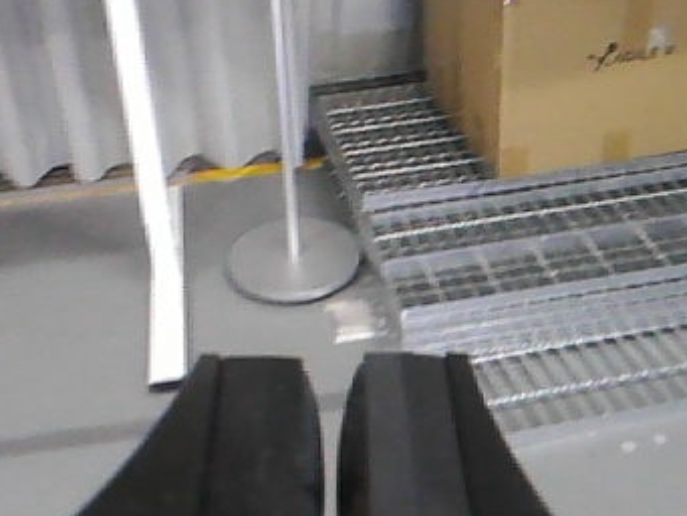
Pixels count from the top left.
Prompt: In the actual world, the spot at (250, 385) is how far from the spot at (17, 353)?
Response: 1.8 m

Prompt: In the actual world, the spot at (49, 156) is how far from the spot at (532, 69)?
Response: 1.1 m

Prompt: In the actual world, the spot at (57, 383) is how far from the spot at (129, 259)?
Response: 0.4 m

Prompt: Depth-wise, the spot at (57, 383) or the spot at (49, 156): which comes first?
Response: The spot at (57, 383)

Prompt: Along the viewing direction, how far away is the spot at (343, 61)?
Response: 2.4 m

Prompt: What's the z-distance of the spot at (17, 353) from the camera?
Response: 1.8 m

